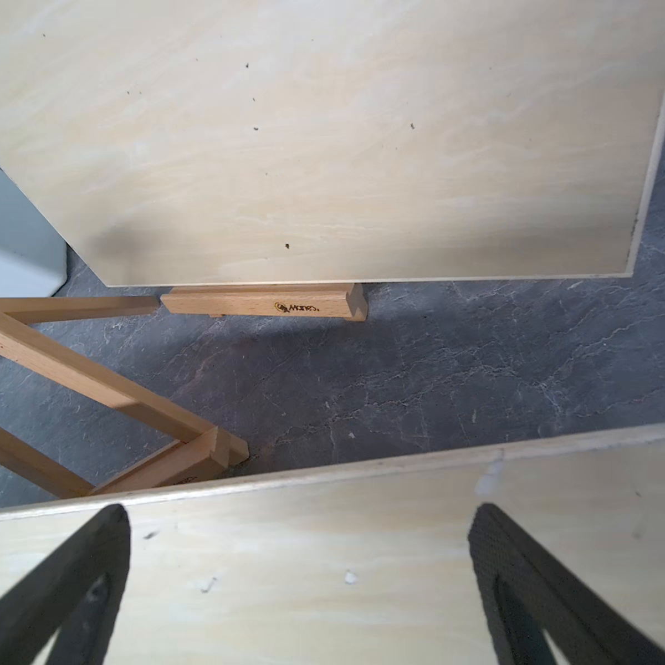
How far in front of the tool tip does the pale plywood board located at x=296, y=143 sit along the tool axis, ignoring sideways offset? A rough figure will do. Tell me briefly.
Roughly 167mm ahead of the tips.
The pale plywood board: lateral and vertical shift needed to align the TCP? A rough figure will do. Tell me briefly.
Translate 5mm left and 79mm up.
